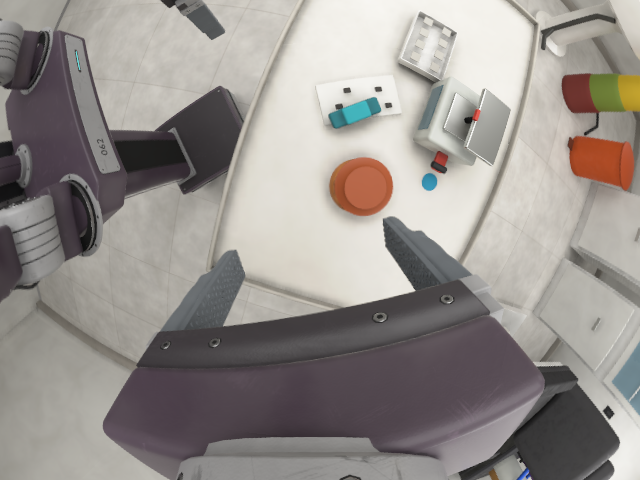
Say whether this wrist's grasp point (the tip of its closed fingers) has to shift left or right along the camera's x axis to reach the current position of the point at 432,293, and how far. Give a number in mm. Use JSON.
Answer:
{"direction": "right", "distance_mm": 41}

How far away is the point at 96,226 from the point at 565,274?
3.00 meters

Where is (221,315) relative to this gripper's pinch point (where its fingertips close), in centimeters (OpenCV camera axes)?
(-5.1, 3.8, -5.0)

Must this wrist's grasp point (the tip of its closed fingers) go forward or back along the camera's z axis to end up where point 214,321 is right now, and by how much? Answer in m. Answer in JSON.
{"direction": "back", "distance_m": 0.061}

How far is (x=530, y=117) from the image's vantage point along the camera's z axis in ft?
4.04

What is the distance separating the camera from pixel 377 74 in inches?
18.33

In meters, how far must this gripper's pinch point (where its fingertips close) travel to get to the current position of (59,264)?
0.36

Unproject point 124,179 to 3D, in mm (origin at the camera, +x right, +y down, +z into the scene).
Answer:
(-336, -104, 331)

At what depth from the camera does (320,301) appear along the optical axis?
64.9 cm

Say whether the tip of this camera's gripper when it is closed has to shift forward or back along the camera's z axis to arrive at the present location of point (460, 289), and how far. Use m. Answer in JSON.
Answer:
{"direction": "back", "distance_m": 0.118}

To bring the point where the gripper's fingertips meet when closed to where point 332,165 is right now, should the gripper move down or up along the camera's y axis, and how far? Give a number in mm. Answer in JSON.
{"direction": "up", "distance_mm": 171}

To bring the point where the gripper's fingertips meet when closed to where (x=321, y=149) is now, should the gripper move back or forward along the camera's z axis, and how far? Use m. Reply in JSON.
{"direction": "forward", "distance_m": 0.338}

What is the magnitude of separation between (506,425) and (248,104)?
4.867 feet

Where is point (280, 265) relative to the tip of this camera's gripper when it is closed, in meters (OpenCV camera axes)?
(-0.091, 0.057, 0.430)

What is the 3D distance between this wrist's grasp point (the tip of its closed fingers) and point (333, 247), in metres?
0.42

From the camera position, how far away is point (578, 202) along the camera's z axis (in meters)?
1.47

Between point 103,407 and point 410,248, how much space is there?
280.3 cm

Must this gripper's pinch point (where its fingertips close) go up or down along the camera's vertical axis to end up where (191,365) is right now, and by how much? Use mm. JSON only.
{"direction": "down", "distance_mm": 30}

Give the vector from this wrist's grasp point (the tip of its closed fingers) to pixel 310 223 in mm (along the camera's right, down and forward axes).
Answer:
(-15, -45, 396)

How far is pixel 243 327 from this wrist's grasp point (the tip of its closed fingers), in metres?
0.12
